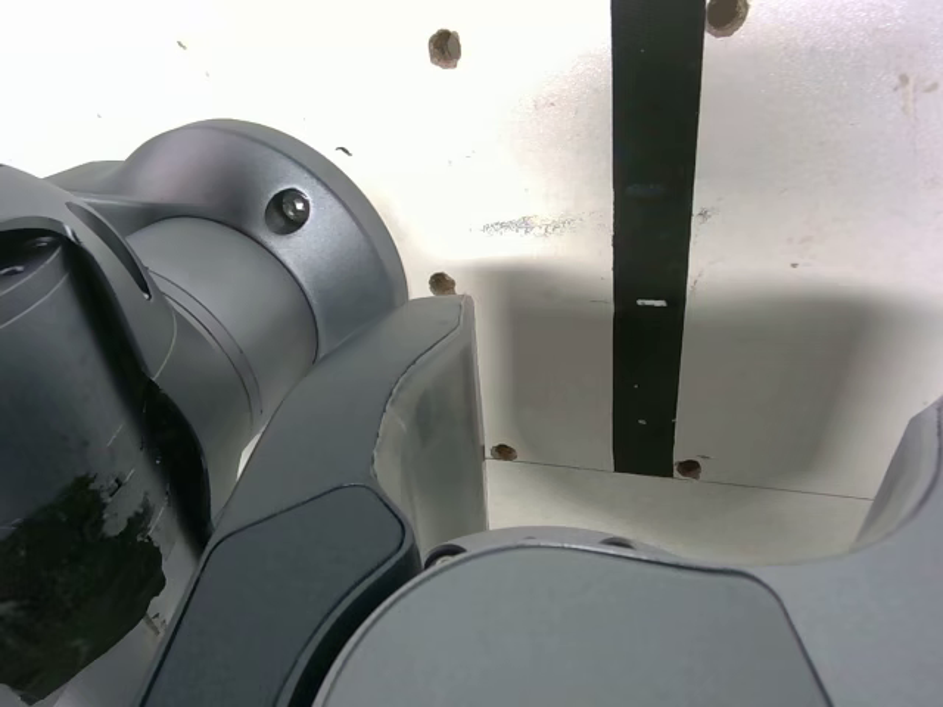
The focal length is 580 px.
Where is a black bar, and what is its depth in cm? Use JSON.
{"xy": [656, 33], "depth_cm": 12.9}
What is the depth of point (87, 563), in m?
0.10
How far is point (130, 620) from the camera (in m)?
0.11
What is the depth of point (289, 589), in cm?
6.3
